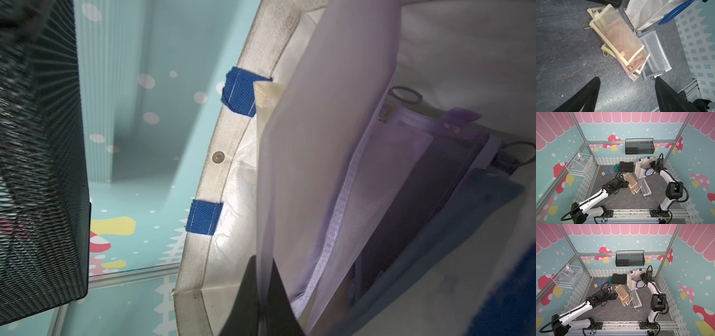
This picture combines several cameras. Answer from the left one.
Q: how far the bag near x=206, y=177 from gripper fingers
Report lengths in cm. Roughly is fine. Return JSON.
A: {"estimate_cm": 14}
